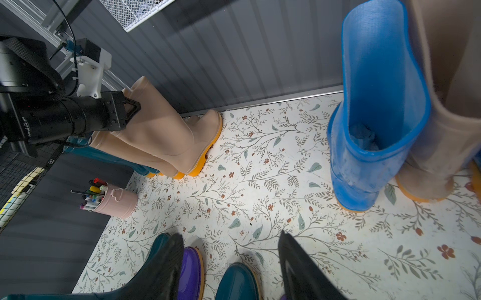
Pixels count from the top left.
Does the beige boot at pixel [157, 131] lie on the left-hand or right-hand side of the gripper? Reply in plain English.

To bring the tool in line with the beige boot at pixel [157, 131], nudge it left.

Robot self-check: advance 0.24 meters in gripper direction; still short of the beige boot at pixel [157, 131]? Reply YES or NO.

YES

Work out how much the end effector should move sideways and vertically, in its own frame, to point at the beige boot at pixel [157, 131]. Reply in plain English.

To center the beige boot at pixel [157, 131] on the tool axis, the gripper moves 0.184 meters left and 0.063 meters down.

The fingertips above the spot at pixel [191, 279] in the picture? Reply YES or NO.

YES.

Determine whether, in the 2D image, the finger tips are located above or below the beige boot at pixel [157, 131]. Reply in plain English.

In the 2D image, the finger tips are below the beige boot at pixel [157, 131].

